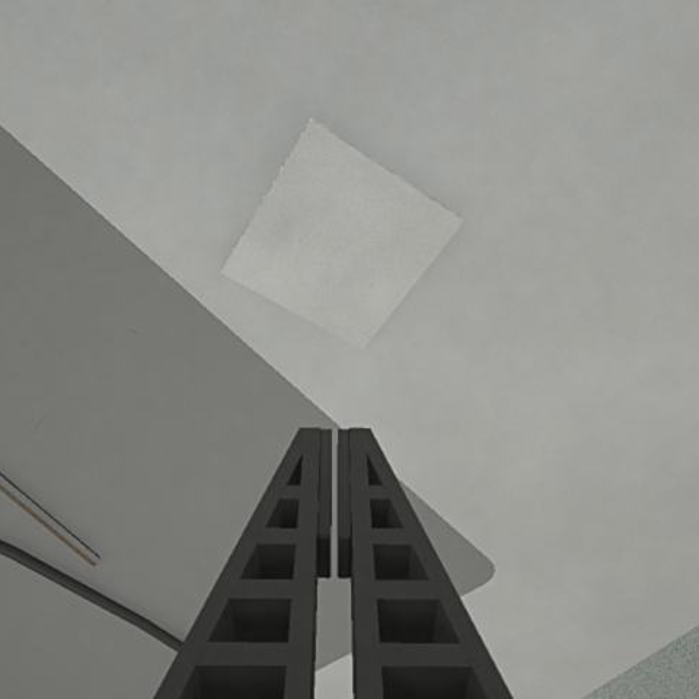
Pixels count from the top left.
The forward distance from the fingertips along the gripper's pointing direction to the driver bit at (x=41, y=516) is 0.09 meters.
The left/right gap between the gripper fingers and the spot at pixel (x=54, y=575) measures 0.13 meters left.
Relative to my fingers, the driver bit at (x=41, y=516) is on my left.
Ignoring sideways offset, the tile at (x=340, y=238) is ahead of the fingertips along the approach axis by 0.10 meters.
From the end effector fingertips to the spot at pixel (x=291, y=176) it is 0.10 meters.
